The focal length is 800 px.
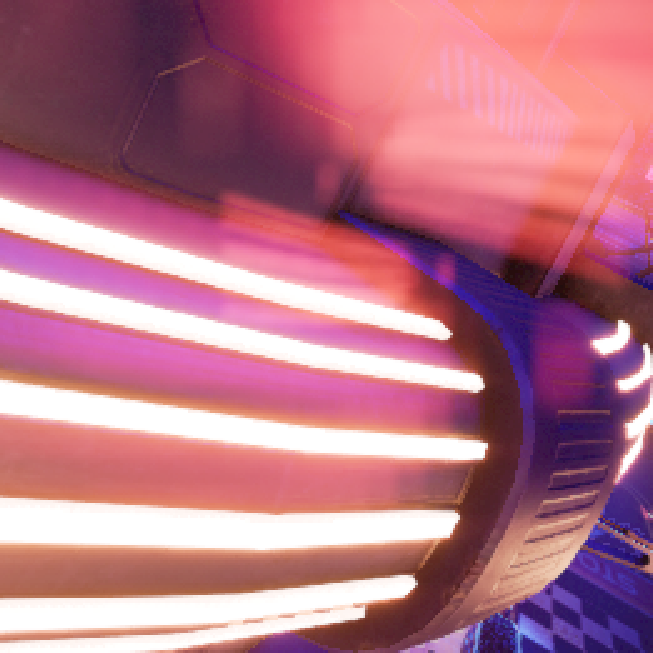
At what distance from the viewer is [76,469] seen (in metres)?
1.11

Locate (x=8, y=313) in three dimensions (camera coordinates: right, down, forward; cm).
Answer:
(-39, -2, 103)

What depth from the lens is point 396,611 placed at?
1739 mm

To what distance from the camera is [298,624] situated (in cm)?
164

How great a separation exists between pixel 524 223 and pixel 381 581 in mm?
1597

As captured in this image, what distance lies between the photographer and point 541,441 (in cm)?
160

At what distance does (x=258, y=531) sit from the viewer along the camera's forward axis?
1296 millimetres

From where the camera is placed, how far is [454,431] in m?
1.56

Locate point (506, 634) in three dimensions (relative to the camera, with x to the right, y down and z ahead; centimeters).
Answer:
(404, 664, 1819)

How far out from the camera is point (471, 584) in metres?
1.64

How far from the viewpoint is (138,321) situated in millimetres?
1123

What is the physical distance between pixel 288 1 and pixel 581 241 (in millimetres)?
2102

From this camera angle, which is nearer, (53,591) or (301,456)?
(53,591)

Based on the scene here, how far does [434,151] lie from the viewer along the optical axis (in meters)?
2.12

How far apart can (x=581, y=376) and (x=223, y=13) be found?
1111mm

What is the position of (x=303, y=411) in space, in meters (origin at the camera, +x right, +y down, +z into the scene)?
(-0.03, 0.13, 1.30)

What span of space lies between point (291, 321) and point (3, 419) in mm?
480

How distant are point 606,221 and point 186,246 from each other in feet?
151

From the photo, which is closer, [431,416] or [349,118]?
[431,416]

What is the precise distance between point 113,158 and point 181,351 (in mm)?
609

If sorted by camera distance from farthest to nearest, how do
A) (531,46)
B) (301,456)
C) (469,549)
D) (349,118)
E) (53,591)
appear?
(531,46) > (349,118) > (469,549) > (301,456) > (53,591)

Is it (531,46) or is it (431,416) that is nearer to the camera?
(431,416)

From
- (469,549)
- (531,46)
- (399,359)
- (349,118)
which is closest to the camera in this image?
(399,359)
